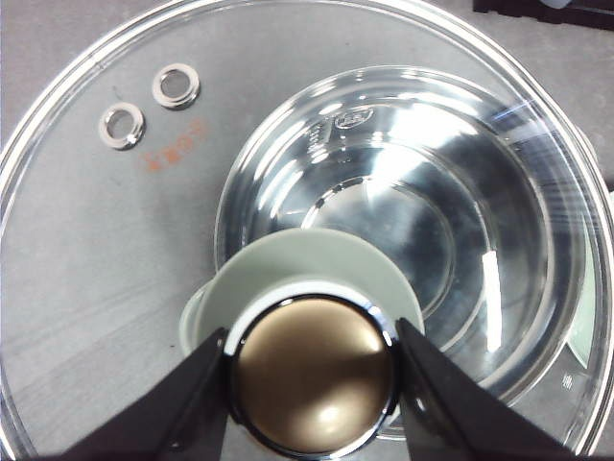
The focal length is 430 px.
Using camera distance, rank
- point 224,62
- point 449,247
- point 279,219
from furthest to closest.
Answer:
point 224,62
point 449,247
point 279,219

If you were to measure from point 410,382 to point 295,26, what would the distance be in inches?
17.35

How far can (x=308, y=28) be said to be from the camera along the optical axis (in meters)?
0.454

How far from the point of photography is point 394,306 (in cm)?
11.9

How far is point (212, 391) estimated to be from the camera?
3.25 inches

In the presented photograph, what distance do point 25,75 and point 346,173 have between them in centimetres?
33.9

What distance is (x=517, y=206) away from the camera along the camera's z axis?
0.331 meters

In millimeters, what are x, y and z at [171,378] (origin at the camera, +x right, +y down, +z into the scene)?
(-27, 27, 78)

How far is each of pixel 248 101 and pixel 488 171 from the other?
241 mm

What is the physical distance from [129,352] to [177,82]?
266mm

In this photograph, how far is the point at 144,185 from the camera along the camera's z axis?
1.387 ft

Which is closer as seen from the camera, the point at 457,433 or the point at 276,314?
the point at 457,433

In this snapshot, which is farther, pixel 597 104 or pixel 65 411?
pixel 597 104

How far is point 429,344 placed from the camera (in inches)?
3.62

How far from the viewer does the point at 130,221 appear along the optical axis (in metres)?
0.417

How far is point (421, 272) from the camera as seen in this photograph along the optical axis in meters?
0.382

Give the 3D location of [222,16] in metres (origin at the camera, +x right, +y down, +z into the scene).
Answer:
(-0.101, -0.221, 0.454)
